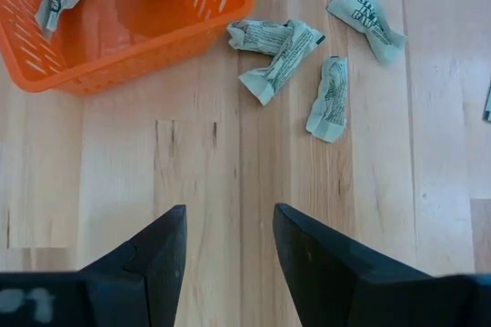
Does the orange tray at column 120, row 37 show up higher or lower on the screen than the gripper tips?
Higher
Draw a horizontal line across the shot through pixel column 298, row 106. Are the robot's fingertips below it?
Yep
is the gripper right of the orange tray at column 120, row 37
Yep
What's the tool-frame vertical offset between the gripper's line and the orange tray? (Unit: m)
up 0.07
